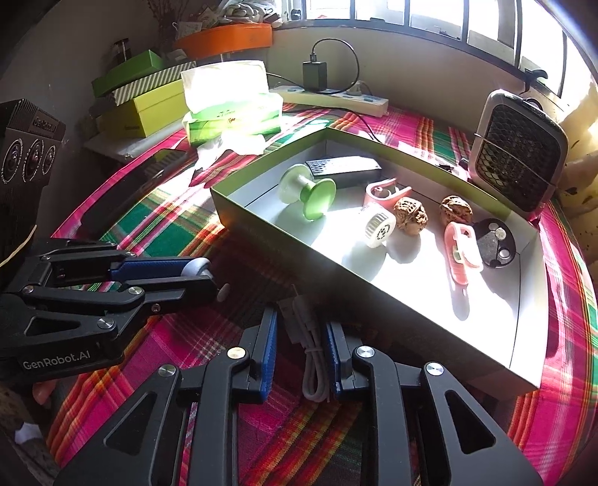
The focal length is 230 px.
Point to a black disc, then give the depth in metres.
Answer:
(493,243), 0.131 metres

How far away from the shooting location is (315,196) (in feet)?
0.502

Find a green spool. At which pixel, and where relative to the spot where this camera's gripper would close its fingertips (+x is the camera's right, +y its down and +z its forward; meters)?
(307,192), offset (0.006, -0.077, 0.027)

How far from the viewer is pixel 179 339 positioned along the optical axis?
0.118 meters

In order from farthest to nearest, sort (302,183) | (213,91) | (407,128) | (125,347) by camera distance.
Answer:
(407,128), (213,91), (302,183), (125,347)

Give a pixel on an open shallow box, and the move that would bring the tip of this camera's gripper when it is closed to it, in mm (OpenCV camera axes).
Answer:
(261,224), offset (-21, -51, -3)

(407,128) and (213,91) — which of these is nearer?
(213,91)

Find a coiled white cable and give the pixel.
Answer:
(312, 359)

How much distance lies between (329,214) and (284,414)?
14.0 centimetres

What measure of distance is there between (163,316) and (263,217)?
0.339 ft

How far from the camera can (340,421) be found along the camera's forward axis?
8.9 centimetres

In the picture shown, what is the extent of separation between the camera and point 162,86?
0.333m

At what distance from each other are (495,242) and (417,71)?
47.8 cm

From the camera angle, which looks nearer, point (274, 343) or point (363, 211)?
point (274, 343)

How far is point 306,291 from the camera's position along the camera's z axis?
0.446 feet

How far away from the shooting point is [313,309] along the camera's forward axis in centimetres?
11.5

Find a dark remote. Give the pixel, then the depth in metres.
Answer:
(342,170), 0.179 metres

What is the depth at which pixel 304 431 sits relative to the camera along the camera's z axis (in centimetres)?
8.6

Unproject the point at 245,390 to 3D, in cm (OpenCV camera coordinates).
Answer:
(-1.6, 4.5, 6.3)

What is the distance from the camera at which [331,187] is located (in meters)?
0.159

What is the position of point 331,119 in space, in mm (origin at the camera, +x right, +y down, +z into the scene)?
(55, -211, 323)

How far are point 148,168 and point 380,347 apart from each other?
31.1 centimetres
